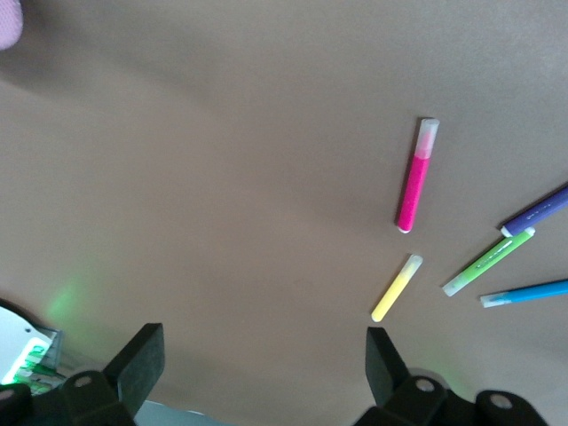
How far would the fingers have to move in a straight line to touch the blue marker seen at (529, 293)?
It's 44.2 centimetres.
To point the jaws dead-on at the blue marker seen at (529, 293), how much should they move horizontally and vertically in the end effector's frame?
It's 33.3 centimetres to the right and 6.5 centimetres down.
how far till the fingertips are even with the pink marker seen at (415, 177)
18.9 centimetres along the approach axis.
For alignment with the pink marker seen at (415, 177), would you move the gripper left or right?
Right.
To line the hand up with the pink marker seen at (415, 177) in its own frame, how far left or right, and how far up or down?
The in-plane displacement from the gripper axis to the pink marker seen at (415, 177) amounts to 14.0 centimetres to the right and 8.5 centimetres up.
